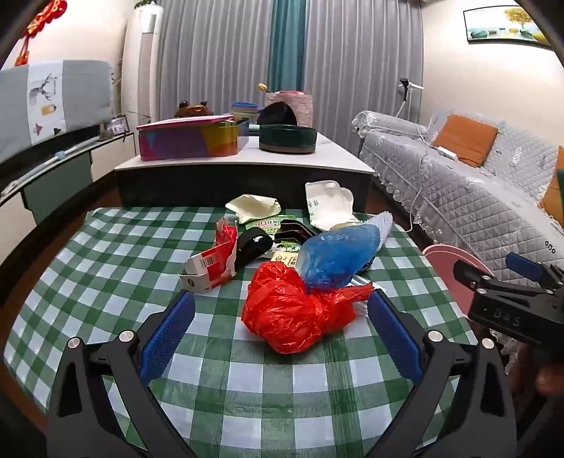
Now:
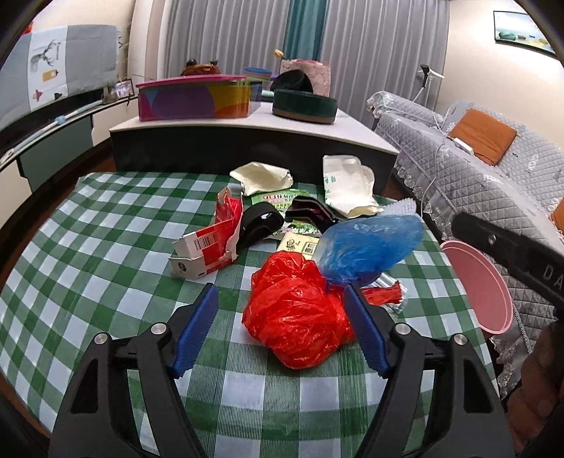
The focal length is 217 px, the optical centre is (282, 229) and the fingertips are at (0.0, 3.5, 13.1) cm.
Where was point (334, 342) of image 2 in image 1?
[316, 331]
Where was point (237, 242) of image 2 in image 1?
[235, 261]
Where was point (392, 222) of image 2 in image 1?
[351, 231]
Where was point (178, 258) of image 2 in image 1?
[187, 276]
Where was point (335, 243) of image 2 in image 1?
[311, 253]
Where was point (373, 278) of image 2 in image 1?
[346, 279]
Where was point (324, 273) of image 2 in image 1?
[305, 278]
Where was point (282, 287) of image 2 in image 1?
[269, 287]
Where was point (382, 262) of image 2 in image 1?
[349, 264]
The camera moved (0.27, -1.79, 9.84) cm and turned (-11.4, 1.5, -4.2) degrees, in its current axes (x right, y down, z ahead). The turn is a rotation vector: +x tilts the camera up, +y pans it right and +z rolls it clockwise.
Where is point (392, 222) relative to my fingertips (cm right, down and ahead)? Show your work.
Same point in image 1: (351, 231)
Lens distortion: too large to triangulate
Depth: about 14.2 cm
Right of the camera: about 7.9 cm
Down from the camera: about -0.5 cm
From the fingertips = (right, down, depth) - fingertips = (7.9, -0.5, 14.2) - (0.0, 3.5, 13.1) = (7.9, -4.0, 1.1) cm
Is that point where the fingertips would close? no
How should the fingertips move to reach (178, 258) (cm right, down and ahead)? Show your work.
Same point in image 1: (187, 276)
Lens distortion: too large to triangulate
Depth: about 18.7 cm
Right of the camera: about -9.8 cm
Down from the camera: about 2.7 cm
From the fingertips = (right, down, depth) - fingertips = (-9.8, 2.7, 18.7) - (0.0, 3.5, 13.1) = (-9.8, -0.8, 5.6) cm
Is that point where the fingertips would close? no
